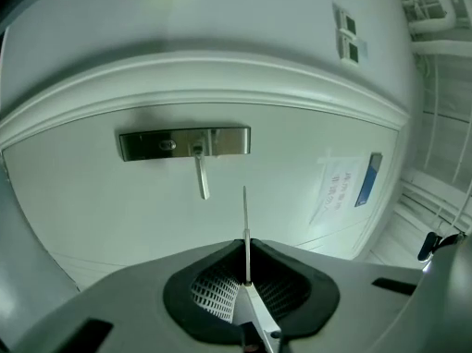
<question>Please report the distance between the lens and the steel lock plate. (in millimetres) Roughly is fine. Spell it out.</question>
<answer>Three hundred thirteen millimetres</answer>
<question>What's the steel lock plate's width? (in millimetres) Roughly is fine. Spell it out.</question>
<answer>Sixty-eight millimetres</answer>
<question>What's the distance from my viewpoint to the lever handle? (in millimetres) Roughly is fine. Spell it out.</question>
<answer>Two hundred ninety-seven millimetres</answer>
